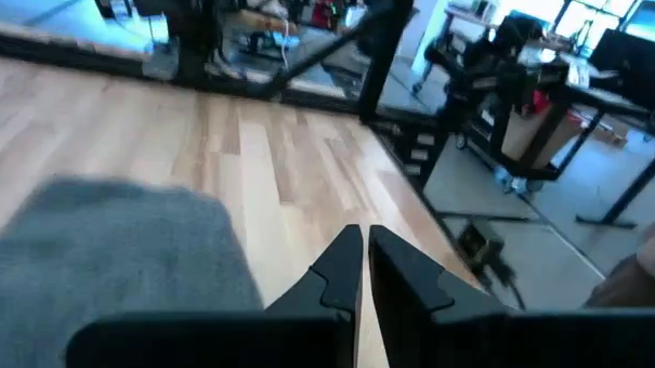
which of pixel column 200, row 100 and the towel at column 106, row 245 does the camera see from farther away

Pixel column 200, row 100 is the farther one.

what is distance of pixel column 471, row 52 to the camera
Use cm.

Its depth is about 87cm.

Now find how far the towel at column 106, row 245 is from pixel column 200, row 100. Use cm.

Approximately 54cm.

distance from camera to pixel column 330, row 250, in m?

Maybe 0.09m.

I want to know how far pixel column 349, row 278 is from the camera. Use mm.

Somewhere near 70mm.

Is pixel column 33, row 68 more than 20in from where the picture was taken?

yes

